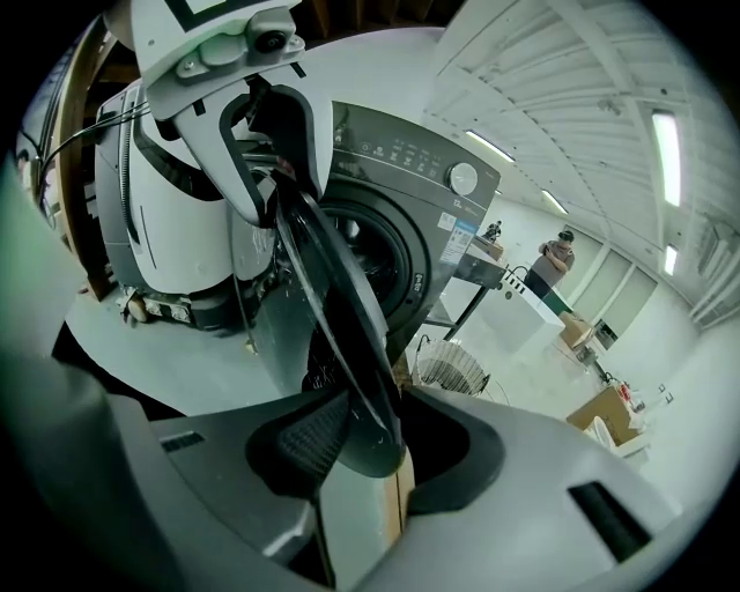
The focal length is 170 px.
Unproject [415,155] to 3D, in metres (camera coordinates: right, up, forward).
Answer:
(0.090, 0.287, 0.292)

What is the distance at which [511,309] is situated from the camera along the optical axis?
199.7 centimetres

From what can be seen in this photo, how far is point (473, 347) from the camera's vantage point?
178.9cm

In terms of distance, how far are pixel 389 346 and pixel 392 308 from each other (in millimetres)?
187

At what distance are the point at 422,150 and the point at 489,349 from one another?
7.403 feet

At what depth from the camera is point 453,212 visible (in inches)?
14.47

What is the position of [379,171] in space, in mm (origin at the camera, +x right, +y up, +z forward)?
(17, 253, 309)

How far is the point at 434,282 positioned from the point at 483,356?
1796 millimetres

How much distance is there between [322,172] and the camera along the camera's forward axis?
0.415 feet

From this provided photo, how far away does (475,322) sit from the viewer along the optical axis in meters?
2.222

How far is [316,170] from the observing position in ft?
0.399

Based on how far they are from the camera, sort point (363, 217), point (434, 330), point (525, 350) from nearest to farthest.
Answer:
point (363, 217) < point (434, 330) < point (525, 350)

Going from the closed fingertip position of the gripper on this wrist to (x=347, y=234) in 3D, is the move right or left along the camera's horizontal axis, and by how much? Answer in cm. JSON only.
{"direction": "left", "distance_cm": 5.7}

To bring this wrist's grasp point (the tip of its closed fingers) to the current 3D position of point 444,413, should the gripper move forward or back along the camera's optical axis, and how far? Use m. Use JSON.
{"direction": "back", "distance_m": 0.041}

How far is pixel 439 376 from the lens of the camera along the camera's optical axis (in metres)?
1.118

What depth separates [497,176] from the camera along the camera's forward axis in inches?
12.57

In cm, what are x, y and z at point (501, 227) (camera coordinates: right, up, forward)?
(386.4, 207.2, 429.9)

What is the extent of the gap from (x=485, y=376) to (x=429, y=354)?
14.52 inches

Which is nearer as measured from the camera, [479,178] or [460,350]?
[479,178]

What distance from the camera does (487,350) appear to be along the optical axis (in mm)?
1809

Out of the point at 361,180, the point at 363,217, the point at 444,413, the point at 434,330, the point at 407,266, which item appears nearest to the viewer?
the point at 444,413

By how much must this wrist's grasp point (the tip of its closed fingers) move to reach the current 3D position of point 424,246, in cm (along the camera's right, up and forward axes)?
(14.2, 17.9, 31.4)

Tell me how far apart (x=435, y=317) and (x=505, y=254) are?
195.42 inches

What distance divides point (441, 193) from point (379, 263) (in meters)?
0.245

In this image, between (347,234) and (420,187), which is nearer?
(420,187)

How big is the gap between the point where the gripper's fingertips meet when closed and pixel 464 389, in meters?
1.154
